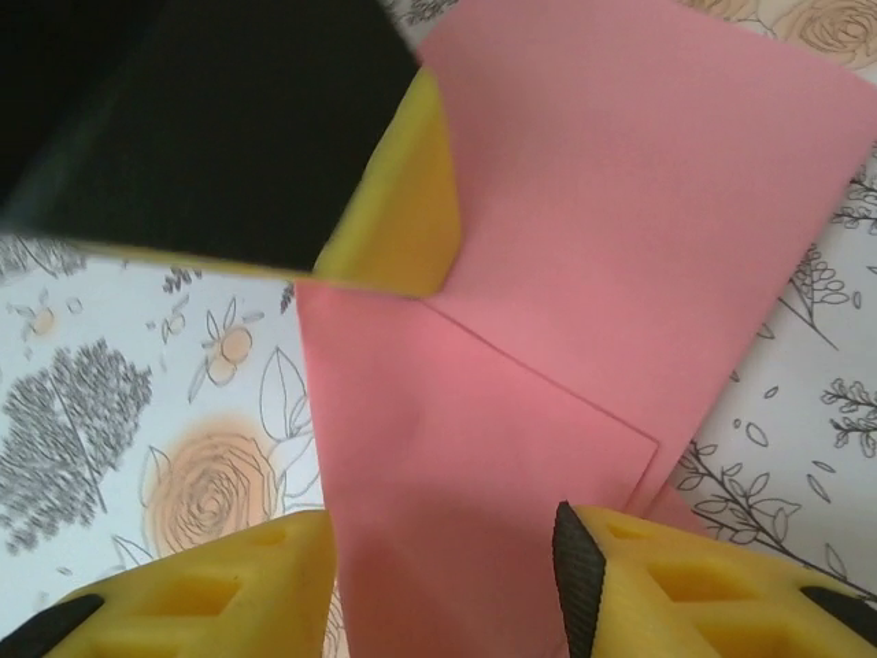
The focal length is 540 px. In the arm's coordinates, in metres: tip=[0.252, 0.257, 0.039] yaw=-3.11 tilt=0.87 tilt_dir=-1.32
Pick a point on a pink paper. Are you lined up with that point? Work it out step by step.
Pink paper: pixel (452, 451)
Going straight down, the gripper lands at: (477, 536)
Error right in the image ≈ -0.005 m
Error up in the image ≈ 0.018 m
Image right, in the arm's axes = (cos(yaw), sin(yaw)) = (cos(-3.11), sin(-3.11)) = (-1.000, -0.032)
Image up, in the arm's axes = (-sin(yaw), cos(yaw)) = (0.032, -1.000)
Move = error right · image right + error up · image up = -0.005 · (-1.000, -0.032) + 0.018 · (0.032, -1.000) = (0.006, -0.018) m
Target = tip + move = (0.252, 0.257) + (0.006, -0.018) = (0.258, 0.239) m
Length of the move = √(0.006² + (-0.018)²) = 0.019 m
Lined up (within 0.02 m)? 0.019 < 0.02, so yes
